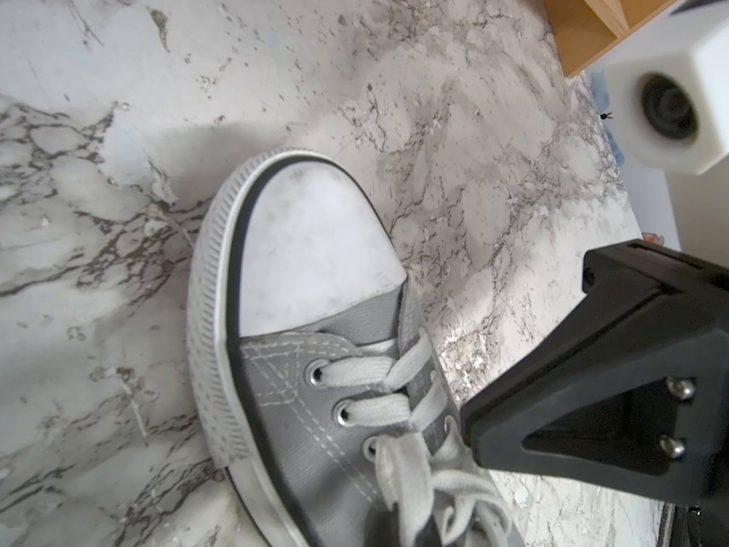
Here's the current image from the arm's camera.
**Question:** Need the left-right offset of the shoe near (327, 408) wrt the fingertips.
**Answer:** left 2.3 cm

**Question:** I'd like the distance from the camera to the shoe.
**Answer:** about 13.1 cm

